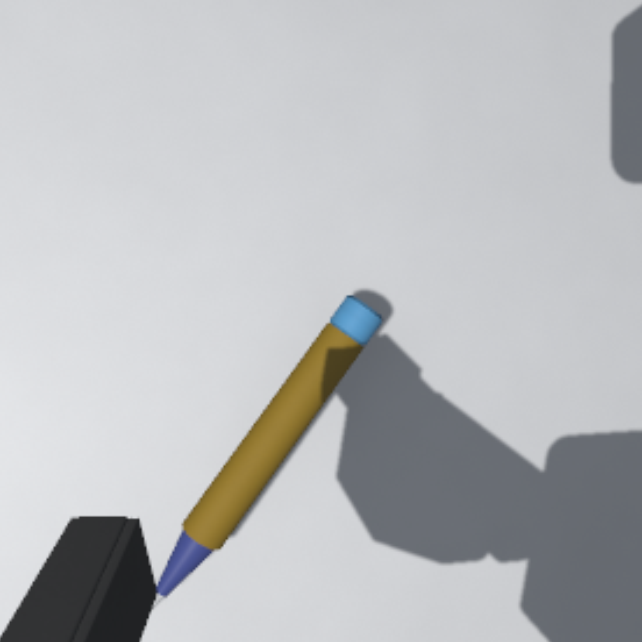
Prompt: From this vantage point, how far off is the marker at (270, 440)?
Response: 7.9in

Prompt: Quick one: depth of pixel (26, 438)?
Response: 8.3in

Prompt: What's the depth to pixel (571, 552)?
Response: 8.5in

